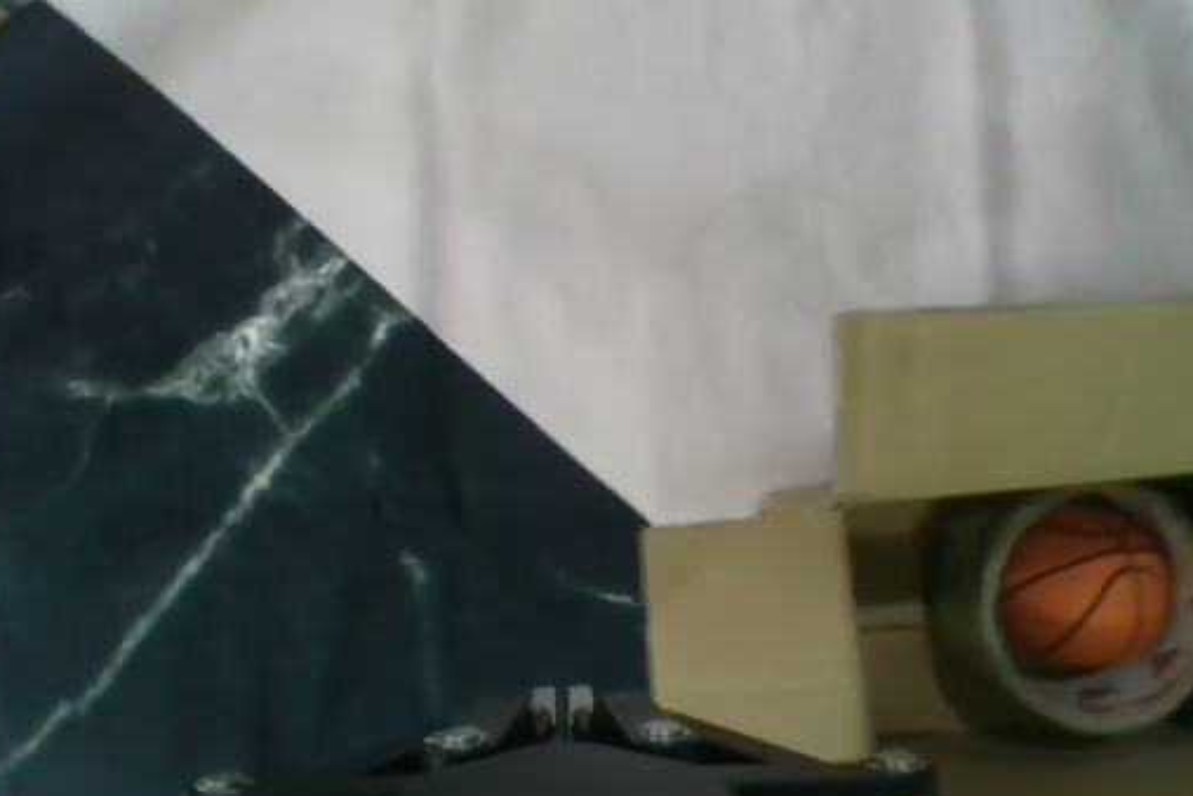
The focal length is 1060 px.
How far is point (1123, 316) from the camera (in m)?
0.262
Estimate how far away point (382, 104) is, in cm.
43.5
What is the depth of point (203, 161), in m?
0.436
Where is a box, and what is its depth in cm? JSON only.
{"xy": [1041, 396], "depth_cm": 27.3}
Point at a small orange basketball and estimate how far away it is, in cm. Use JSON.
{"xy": [1088, 580], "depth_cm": 36.9}
